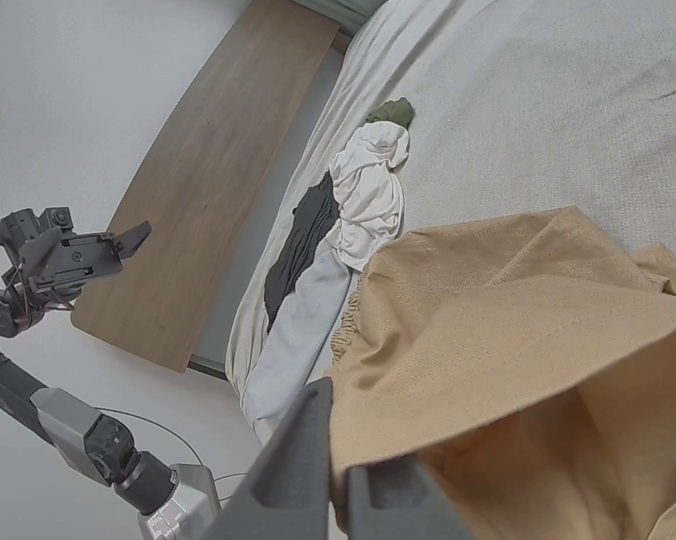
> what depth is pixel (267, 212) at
1.09 m
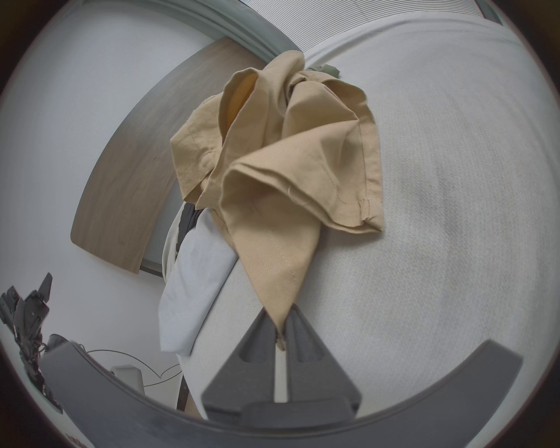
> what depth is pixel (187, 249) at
0.24 m
